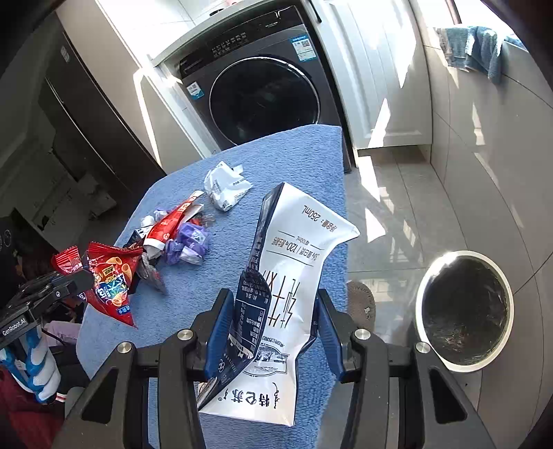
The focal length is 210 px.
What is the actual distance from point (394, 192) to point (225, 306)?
0.93 metres

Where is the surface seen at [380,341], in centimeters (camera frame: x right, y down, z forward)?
(4.2, 4.0, 7.0)

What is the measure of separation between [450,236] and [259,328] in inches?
32.76

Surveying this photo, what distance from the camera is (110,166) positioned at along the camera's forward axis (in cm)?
121.2

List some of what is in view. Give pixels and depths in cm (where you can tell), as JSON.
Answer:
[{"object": "bin", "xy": [425, 304]}, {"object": "snack bag", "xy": [111, 280], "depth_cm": 13.9}]

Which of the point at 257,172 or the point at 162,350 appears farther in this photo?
the point at 257,172

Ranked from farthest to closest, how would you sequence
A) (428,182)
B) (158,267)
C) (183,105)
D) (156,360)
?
(183,105)
(428,182)
(158,267)
(156,360)

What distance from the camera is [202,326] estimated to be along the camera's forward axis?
8.3 centimetres

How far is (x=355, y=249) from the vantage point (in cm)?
73.8

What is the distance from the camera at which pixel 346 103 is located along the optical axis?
0.71 metres

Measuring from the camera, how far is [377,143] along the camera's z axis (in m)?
0.83

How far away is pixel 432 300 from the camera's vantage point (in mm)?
398

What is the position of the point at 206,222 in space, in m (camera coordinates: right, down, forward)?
(-0.110, -0.030, 0.340)

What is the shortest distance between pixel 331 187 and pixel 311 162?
67 mm

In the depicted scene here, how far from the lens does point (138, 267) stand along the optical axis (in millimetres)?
290

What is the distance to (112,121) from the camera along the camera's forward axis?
85.8cm

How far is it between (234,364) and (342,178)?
0.30 meters

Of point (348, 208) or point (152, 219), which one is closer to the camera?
point (152, 219)
